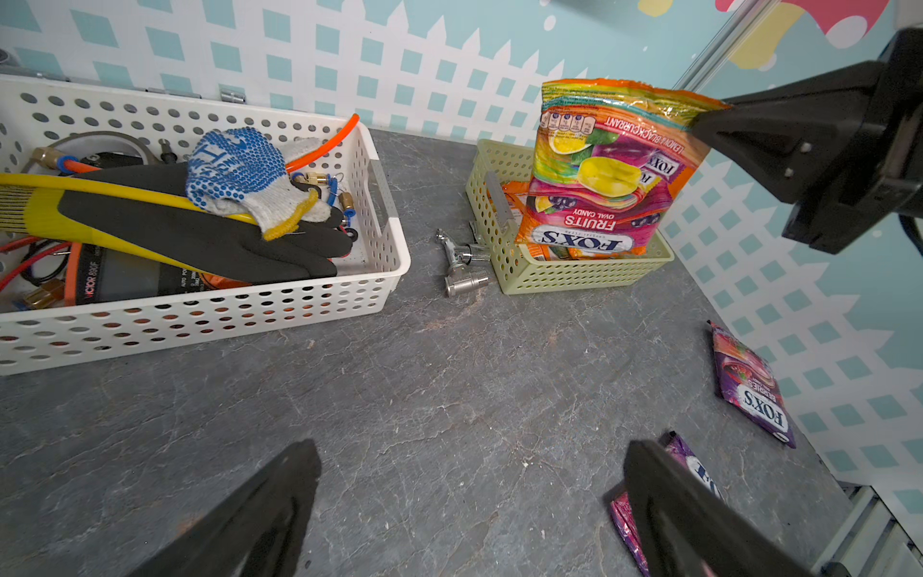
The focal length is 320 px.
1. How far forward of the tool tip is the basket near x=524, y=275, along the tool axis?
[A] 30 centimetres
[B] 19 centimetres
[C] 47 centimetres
[A]
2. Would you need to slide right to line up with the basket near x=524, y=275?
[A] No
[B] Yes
[B]
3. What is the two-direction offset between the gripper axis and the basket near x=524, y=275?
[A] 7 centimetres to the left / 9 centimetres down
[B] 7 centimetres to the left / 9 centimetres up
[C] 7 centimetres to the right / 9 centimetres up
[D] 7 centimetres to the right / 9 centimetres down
[D]
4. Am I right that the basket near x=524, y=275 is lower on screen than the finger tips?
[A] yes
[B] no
[B]
